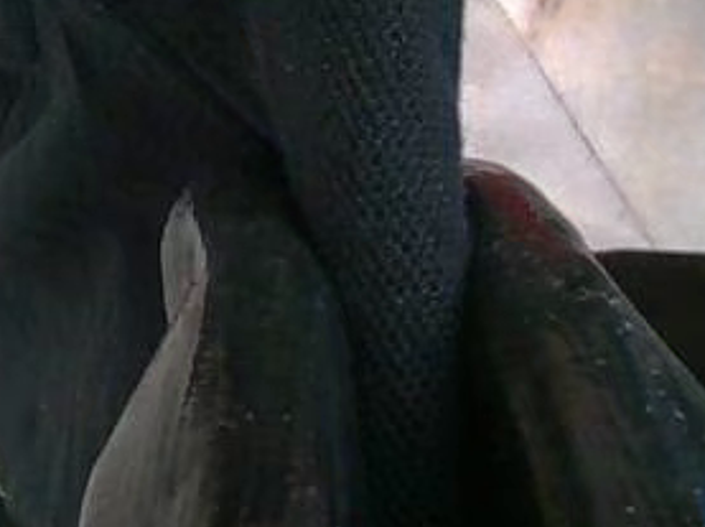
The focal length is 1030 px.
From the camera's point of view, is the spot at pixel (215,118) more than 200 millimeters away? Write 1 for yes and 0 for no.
0
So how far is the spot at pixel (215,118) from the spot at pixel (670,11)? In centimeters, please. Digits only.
83.4
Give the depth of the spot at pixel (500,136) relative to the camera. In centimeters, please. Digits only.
76.9
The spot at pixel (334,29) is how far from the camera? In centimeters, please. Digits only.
7.2
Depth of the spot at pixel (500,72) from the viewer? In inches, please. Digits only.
30.4
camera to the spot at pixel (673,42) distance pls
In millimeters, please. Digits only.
858
